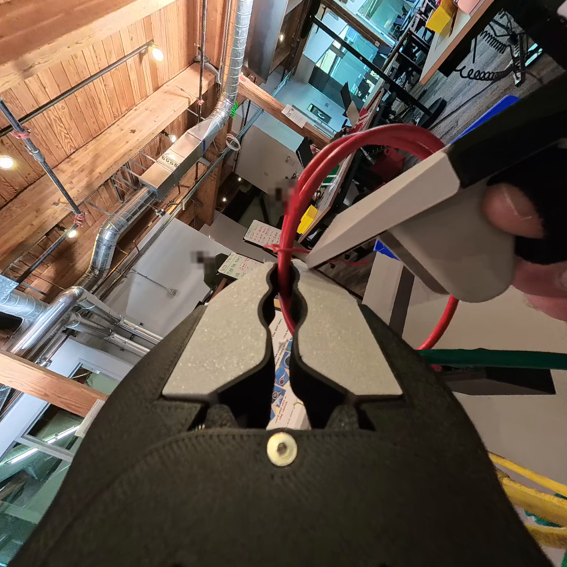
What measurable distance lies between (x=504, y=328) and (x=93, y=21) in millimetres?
3189

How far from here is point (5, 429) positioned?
2.752 meters

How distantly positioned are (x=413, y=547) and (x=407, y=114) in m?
5.309

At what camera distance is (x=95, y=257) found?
9.878 ft

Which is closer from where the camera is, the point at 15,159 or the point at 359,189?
the point at 15,159

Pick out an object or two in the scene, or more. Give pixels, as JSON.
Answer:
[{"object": "thin red twist tie", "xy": [278, 249]}, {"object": "coiled red ethernet cord", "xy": [369, 133]}, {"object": "blue bin", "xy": [492, 112]}]

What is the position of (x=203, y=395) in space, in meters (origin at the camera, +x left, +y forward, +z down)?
(0.021, 0.063, 0.029)

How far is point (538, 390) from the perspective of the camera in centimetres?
11.6

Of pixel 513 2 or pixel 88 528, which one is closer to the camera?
pixel 88 528

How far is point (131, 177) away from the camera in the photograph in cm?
382.4

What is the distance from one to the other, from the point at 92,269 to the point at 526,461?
3931mm

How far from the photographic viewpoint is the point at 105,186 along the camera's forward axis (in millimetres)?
3485

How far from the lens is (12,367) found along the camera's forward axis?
1.985 metres

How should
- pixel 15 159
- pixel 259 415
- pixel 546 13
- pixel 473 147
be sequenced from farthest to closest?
pixel 15 159, pixel 546 13, pixel 259 415, pixel 473 147

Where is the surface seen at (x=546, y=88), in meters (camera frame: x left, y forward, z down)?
(-0.071, 0.065, -0.053)

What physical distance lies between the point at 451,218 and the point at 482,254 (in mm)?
18

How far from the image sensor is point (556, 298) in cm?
10.9

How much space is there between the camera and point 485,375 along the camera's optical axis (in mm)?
109
